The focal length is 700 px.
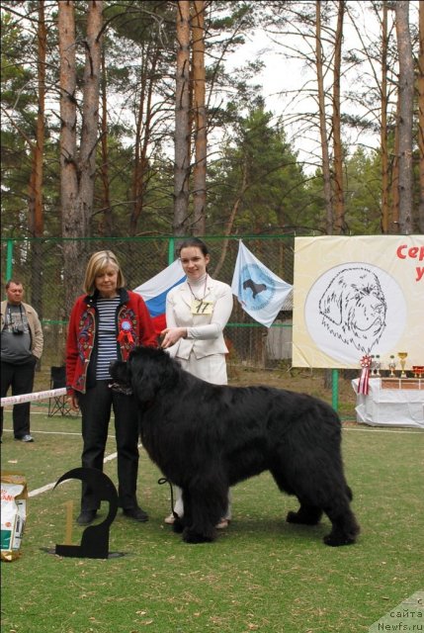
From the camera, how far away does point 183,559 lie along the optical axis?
3.95 meters

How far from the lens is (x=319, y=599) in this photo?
131 inches

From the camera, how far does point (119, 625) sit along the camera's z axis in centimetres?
301

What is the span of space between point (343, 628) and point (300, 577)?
2.21 ft

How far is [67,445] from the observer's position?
25.6 feet

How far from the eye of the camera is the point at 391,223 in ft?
68.6

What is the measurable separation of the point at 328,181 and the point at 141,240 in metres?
8.63

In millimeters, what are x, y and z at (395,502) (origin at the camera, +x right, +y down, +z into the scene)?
(1409, 1428, 5340)

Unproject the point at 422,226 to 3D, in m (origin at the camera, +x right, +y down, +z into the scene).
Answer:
(4.53, -1.92, 14.98)

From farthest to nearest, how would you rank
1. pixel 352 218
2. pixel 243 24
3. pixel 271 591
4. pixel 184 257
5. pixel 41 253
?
pixel 352 218
pixel 243 24
pixel 41 253
pixel 184 257
pixel 271 591

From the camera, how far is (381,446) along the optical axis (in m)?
7.81

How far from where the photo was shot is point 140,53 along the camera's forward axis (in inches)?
844

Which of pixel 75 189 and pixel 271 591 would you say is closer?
pixel 271 591

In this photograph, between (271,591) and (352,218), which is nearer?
(271,591)

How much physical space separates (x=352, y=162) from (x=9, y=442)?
38532 millimetres

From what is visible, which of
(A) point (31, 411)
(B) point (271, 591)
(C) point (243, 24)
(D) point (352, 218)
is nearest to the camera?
(B) point (271, 591)

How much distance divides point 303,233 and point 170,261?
15.4 m

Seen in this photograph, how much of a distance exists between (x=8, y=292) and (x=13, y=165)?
51.8 ft

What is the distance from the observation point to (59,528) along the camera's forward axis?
181 inches

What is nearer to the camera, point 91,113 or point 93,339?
point 93,339

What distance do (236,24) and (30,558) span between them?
17639 millimetres

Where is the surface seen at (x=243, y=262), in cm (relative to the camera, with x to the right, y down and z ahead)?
(46, -78, 1010)

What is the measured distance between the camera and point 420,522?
4.79 meters
